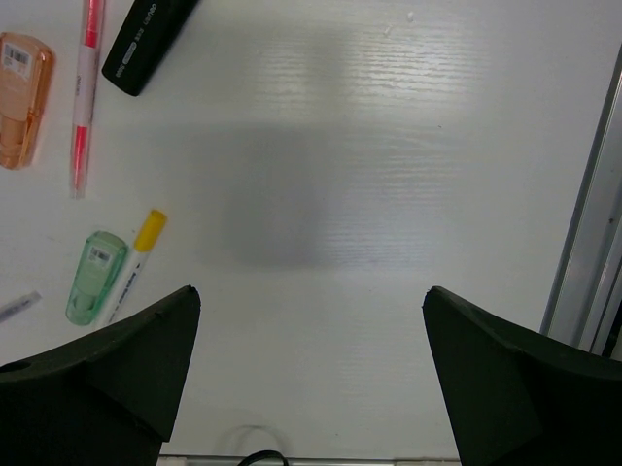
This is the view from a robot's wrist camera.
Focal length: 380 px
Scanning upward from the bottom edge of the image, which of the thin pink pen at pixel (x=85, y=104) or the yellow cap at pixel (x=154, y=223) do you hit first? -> the yellow cap
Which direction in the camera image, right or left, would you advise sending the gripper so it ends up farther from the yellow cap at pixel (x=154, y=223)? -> right
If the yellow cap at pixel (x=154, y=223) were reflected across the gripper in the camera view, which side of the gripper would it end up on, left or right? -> right
